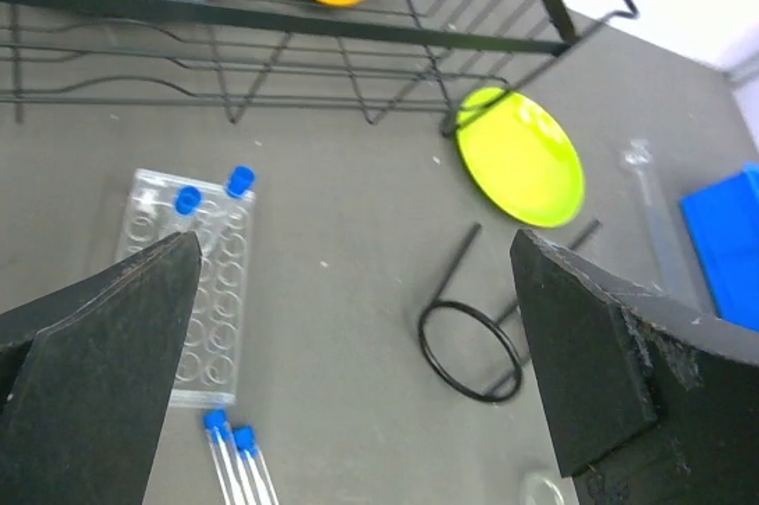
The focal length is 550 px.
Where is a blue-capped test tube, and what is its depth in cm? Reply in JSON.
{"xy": [254, 466], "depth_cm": 31.9}
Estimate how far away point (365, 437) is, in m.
0.36
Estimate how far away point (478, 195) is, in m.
0.50
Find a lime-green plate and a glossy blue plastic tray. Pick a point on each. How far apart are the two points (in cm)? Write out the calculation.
Lime-green plate: at (517, 153), depth ≈ 54.5 cm
Glossy blue plastic tray: at (737, 219), depth ≈ 57.9 cm
Gap in the image plane ≈ 25.9 cm
Depth gap = 57.9 − 54.5 = 3.4 cm
Distance = √(gap in the image plane² + depth gap²) = √(25.9² + 3.4²) = 26.1 cm
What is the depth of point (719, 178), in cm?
71.0
